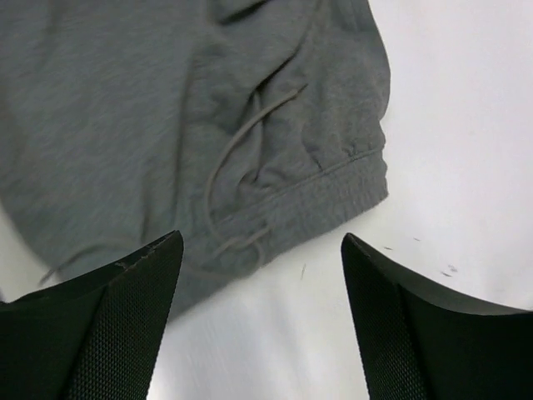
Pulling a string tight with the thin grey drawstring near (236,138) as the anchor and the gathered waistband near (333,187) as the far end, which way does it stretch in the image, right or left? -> Right
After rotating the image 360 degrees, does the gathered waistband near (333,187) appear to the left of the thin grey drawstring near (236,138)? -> No
